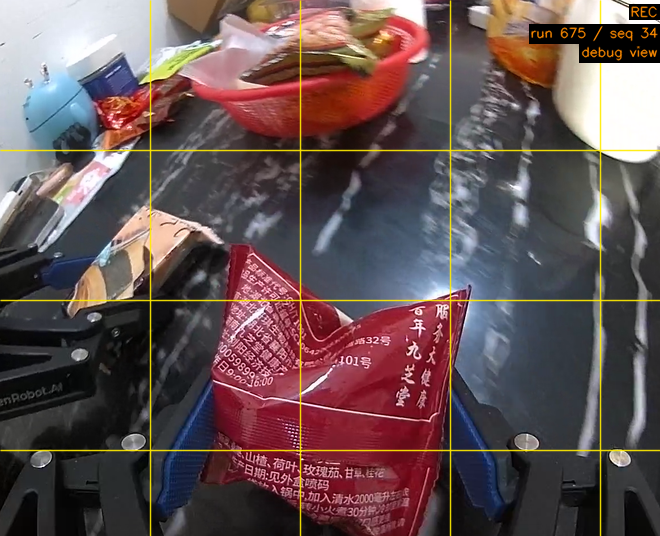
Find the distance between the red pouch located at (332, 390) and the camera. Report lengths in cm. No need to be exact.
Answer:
9
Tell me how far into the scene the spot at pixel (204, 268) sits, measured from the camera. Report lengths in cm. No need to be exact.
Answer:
19
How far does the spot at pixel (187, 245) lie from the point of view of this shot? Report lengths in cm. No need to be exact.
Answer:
17
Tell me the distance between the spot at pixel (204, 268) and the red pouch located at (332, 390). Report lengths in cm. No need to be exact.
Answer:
13
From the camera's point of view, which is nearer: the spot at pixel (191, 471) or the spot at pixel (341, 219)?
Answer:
spot at pixel (191, 471)
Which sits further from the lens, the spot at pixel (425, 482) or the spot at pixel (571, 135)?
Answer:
spot at pixel (571, 135)
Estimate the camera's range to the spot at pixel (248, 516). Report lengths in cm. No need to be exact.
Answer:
11
